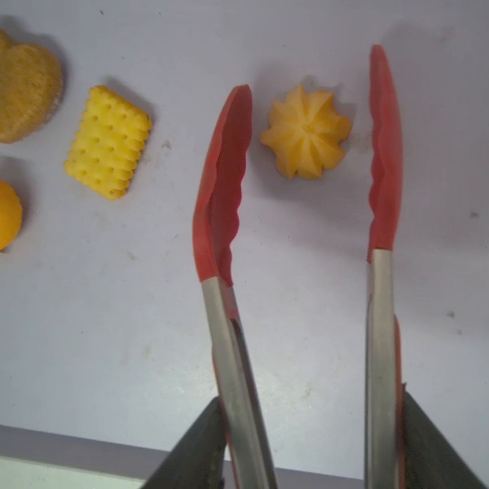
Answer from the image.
**Question:** Determine the physical width of the star. (Unit: meters) Roughly is fine.
**Answer:** 0.04 m

**Question:** How distant is the heart at column 11, row 82 from the tray at column 94, row 339, in meters? Roughly is fine.
**Answer:** 0.14 m

**Question:** What's nearer the camera in this picture, the square or the tray?
**Answer:** the square

